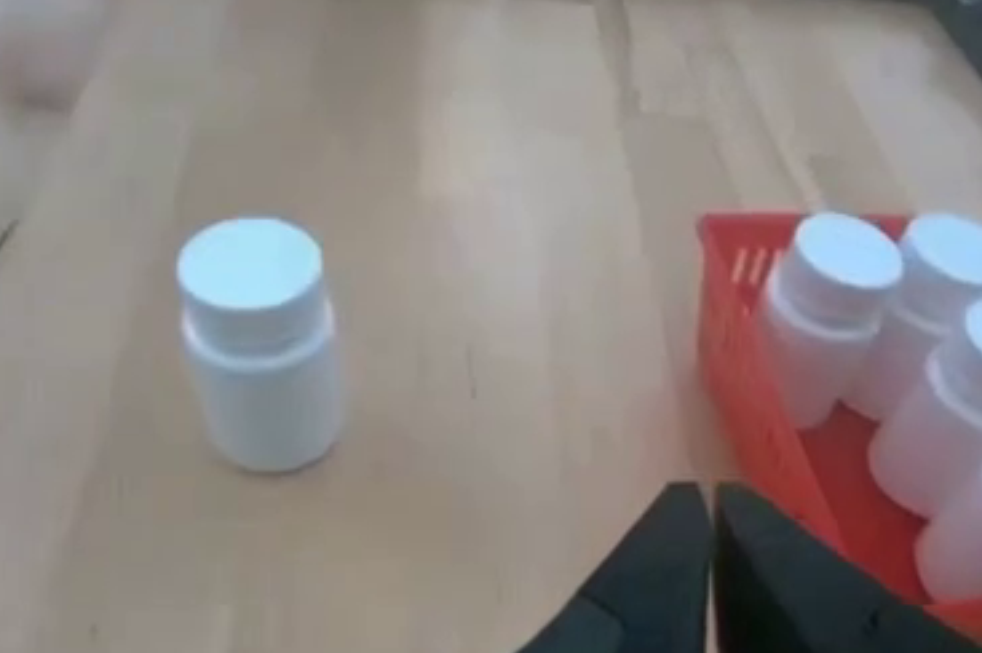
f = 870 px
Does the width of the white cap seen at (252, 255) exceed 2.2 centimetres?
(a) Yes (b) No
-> a
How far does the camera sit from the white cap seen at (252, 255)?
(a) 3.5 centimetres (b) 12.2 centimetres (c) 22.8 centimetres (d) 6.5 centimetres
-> c
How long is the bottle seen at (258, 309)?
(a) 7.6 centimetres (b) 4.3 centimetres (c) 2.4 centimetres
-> a
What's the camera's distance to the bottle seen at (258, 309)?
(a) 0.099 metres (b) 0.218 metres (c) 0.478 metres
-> b
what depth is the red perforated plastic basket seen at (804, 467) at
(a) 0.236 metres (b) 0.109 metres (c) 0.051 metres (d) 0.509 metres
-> a
